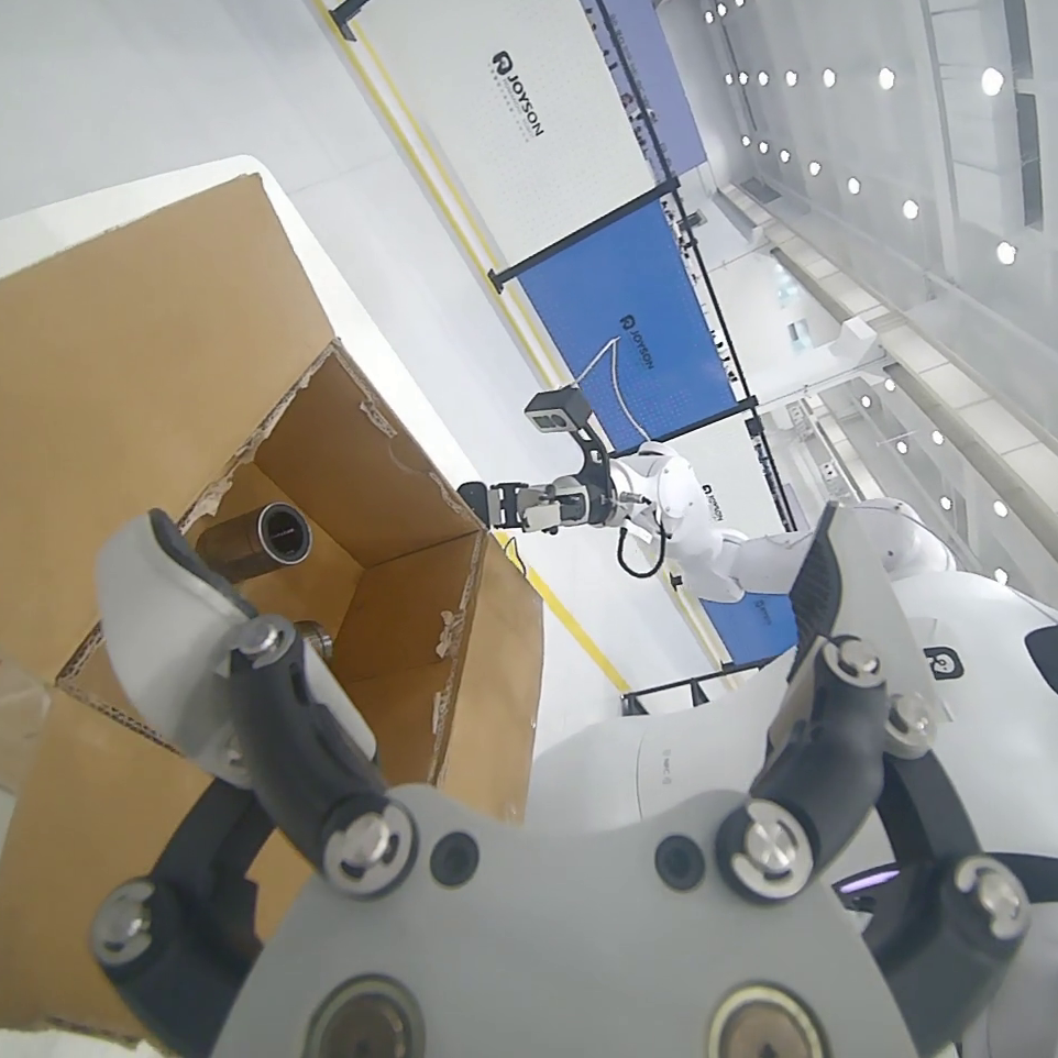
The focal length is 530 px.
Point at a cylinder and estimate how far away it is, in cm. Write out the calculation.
Position in the image: (272, 538)
Opposite edges: (243, 514), (266, 573)
Size in pixels = √((266 − 243)² + (573 − 514)²) = 63 px
True size ≈ 4.9 cm
Distance = focal length × true size ÷ size in pixels = 530 × 4.9 ÷ 63 = 41.2 cm
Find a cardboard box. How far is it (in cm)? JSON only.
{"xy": [168, 364], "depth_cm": 24.5}
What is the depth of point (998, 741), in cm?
37.3
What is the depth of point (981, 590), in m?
0.486
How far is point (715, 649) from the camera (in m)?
4.127
